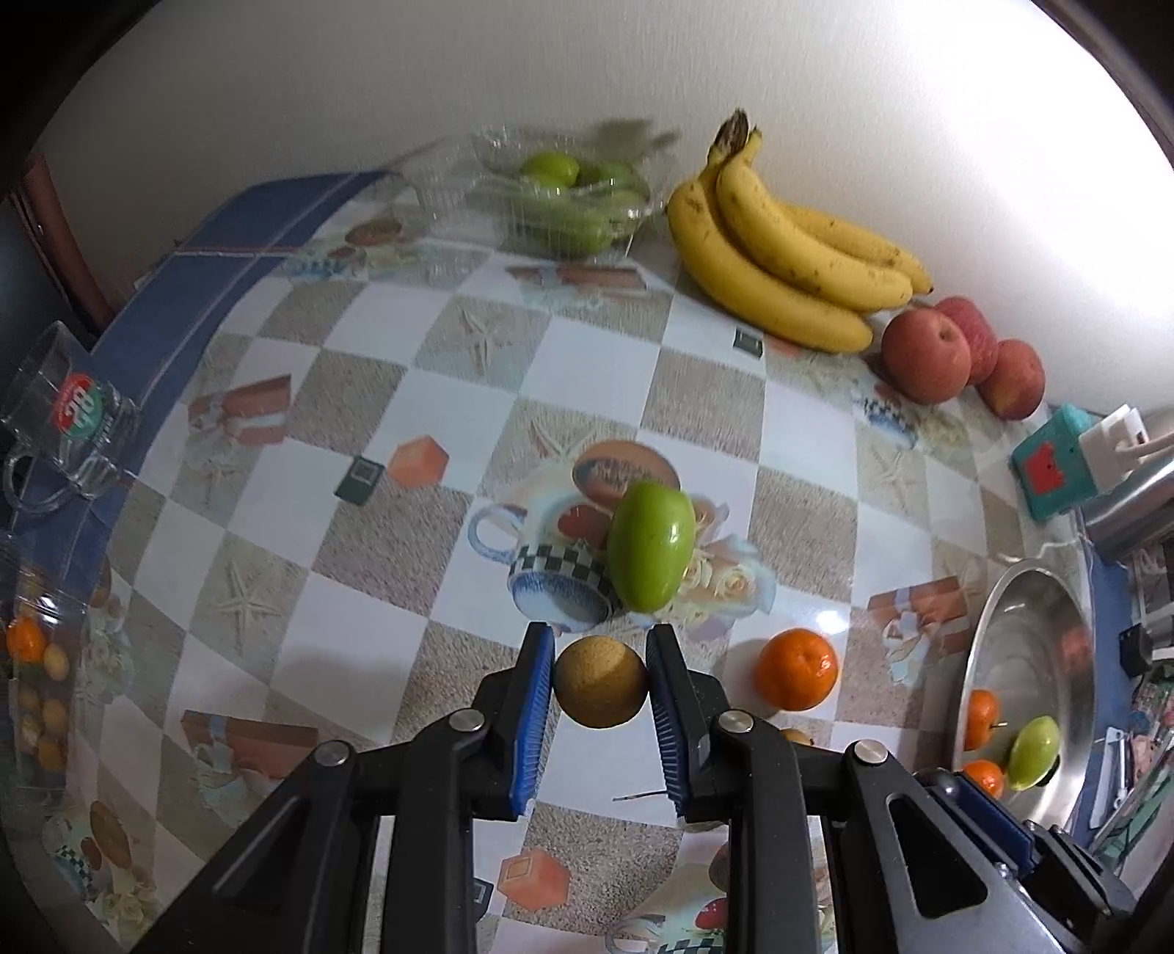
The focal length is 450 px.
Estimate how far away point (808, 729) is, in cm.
18.3
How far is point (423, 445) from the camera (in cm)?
21.6
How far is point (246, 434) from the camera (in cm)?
20.6
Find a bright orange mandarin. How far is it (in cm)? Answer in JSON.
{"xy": [797, 668], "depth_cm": 16.5}
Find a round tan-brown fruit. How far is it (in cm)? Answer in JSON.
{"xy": [600, 692], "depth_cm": 10.6}
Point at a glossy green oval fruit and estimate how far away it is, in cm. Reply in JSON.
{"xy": [651, 544], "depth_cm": 17.5}
